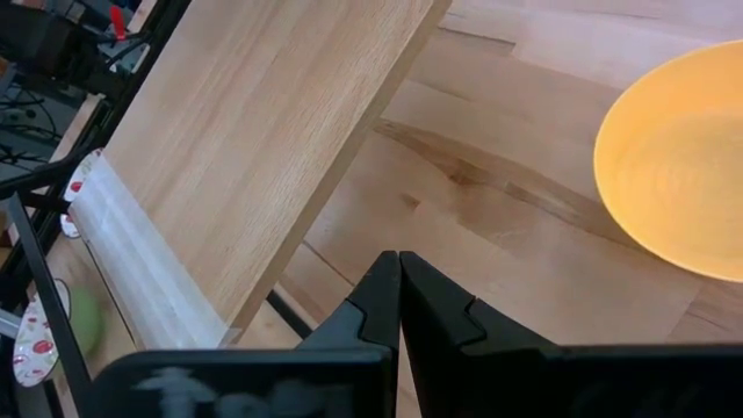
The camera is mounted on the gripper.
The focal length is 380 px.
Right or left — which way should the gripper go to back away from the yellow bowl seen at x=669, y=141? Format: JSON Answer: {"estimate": "left"}
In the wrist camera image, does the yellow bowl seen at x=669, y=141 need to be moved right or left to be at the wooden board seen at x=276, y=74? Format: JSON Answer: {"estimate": "left"}
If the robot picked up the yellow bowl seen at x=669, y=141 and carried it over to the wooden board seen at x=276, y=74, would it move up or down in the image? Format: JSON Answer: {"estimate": "up"}
